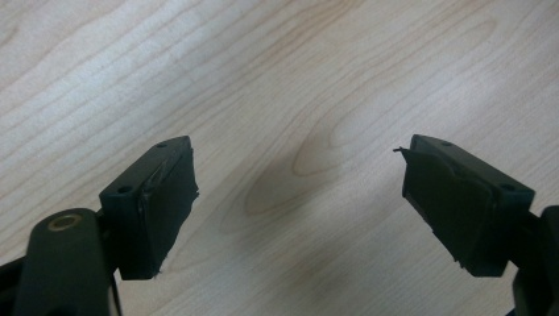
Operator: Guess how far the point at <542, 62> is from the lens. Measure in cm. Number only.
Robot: 14.7
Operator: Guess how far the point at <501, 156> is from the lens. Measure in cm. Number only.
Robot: 14.8
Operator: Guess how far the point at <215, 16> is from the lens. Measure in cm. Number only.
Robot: 13.3
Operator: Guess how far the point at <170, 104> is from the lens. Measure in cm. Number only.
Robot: 13.4
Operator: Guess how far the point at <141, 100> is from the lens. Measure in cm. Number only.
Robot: 13.3
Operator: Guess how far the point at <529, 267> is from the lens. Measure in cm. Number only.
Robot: 6.6
